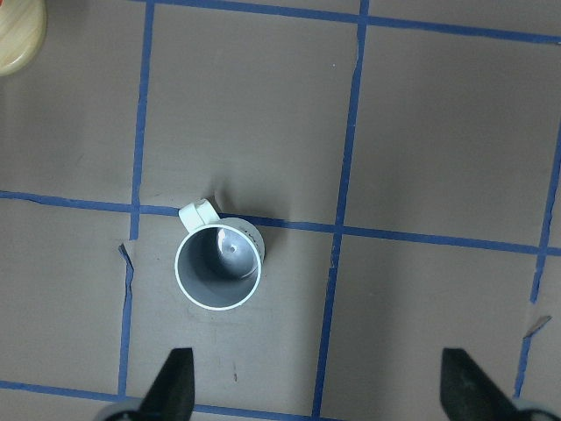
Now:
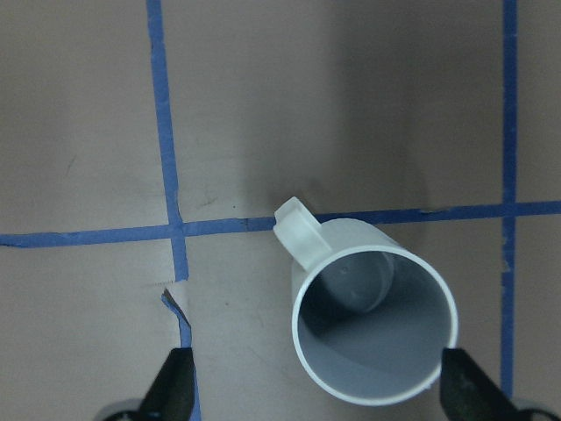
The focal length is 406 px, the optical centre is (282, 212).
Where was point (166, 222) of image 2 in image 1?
[129, 202]
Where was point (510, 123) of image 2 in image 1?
[344, 177]
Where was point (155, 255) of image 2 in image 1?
[119, 221]
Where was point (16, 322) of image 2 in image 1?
[27, 248]
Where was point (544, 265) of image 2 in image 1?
[357, 267]
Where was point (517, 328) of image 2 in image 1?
[337, 305]
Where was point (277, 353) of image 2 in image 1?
[184, 295]
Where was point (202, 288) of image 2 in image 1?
[144, 246]
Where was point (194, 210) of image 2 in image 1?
[148, 198]
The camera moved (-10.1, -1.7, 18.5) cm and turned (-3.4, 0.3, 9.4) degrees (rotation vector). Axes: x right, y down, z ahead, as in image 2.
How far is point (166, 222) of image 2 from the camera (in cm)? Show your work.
In image 1: (129, 202)
Lens distortion: small
Without the rotation = (129, 202) rotated by (3.4, -0.3, -9.4) degrees = (125, 203)
Disparity in x = 125 - 166 = -41 px
Pixels from centre = 125 - 282 = -157 px
Depth = (focal length · move right - pixels from centre · move ahead) / disparity = (406 · (-10.1) - (-157) · 18.5) / (-41) = (-4100.6 - (-2904.5)) / (-41) = -1196.1 / (-41) = 29.2 cm
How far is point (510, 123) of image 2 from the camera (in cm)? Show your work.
In image 1: (344, 177)
Lens distortion: small
Without the rotation = (344, 177) rotated by (3.4, -0.3, -9.4) degrees = (334, 143)
Disparity in x = 334 - 510 = -176 px
Pixels from centre = 334 - 282 = 52 px
Depth = (focal length · move right - pixels from centre · move ahead) / disparity = (406 · (-10.1) - 52 · 18.5) / (-176) = (-4100.6 - 962) / (-176) = -5062.6 / (-176) = 28.8 cm
